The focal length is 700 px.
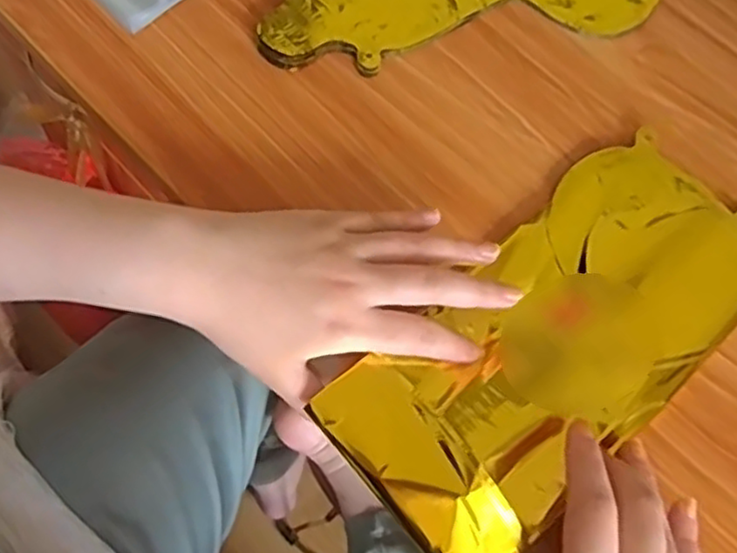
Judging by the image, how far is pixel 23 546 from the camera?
0.464 metres

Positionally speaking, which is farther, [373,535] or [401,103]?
[373,535]

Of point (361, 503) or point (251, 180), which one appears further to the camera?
point (361, 503)

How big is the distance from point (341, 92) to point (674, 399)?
26.0cm

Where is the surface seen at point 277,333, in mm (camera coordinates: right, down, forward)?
(-47, 28, 348)

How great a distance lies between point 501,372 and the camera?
15.34 inches

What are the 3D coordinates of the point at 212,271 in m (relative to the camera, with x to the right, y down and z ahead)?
(-0.079, -0.002, 0.341)

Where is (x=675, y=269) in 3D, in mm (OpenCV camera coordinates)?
(171, -5, 419)

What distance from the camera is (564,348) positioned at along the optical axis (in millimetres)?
399

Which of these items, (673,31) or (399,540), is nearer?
(673,31)

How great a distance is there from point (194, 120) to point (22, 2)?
14.8 cm

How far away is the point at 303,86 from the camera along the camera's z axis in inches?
17.24

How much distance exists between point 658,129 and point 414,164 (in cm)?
15.6

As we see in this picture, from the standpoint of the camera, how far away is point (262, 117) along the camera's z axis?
16.78 inches

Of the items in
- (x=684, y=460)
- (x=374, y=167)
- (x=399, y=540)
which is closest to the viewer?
(x=684, y=460)

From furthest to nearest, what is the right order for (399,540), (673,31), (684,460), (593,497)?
1. (399,540)
2. (673,31)
3. (684,460)
4. (593,497)

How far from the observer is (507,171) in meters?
0.441

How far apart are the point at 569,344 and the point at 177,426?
0.314m

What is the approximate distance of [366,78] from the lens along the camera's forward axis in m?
0.448

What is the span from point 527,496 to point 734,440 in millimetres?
128

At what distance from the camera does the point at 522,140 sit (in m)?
0.450

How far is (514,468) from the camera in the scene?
35.8cm

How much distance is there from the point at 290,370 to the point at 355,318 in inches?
1.71
